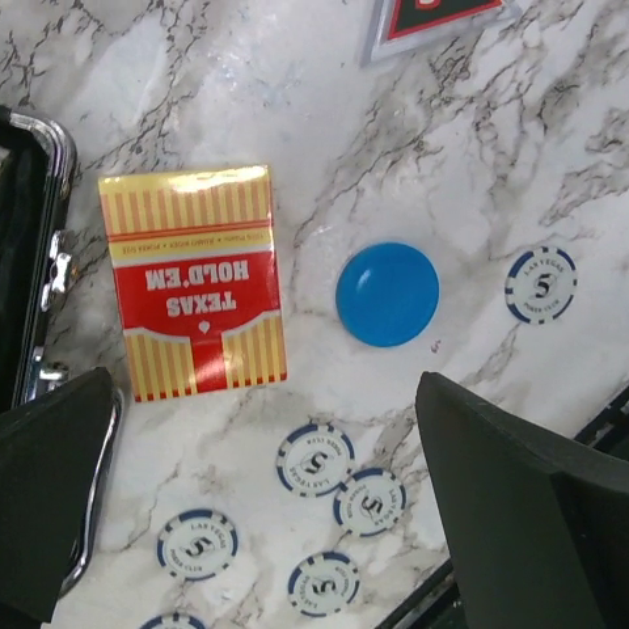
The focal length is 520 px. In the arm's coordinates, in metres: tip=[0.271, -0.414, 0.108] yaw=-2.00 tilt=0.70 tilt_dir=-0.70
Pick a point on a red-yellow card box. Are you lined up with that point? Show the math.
Red-yellow card box: pixel (198, 281)
Spot straight below the gripper: (235, 333)
Gap right in the picture ≈ -0.014 m
Gap up in the picture ≈ 0.022 m
Picture right, in the arm's axes = (cos(yaw), sin(yaw)) = (cos(-2.00), sin(-2.00)) = (-0.416, -0.909)
Picture up, in the arm's axes = (-sin(yaw), cos(yaw)) = (0.909, -0.416)
Move = gap right × picture right + gap up × picture up = -0.014 × (-0.416, -0.909) + 0.022 × (0.909, -0.416) = (0.026, 0.004) m
New position = tip + move = (0.271, -0.414) + (0.026, 0.004) = (0.297, -0.410) m
Length of the move = √(0.026² + 0.004²) = 0.026 m
Lined up (within 0.02 m)? 0.026 ≥ 0.02, so no
